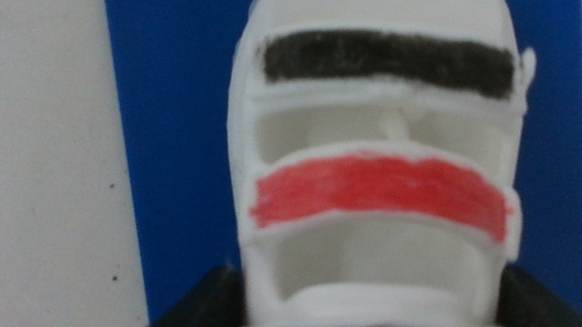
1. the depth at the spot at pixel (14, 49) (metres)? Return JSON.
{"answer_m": 0.137}
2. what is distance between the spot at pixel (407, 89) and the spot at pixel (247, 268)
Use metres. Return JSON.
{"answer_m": 0.040}
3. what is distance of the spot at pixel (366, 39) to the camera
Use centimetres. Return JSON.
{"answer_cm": 9.7}
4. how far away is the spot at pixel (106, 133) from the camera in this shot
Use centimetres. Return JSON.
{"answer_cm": 13.9}
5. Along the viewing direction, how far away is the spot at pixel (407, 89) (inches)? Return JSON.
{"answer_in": 3.8}
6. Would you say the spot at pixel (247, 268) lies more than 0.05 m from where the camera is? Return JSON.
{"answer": true}
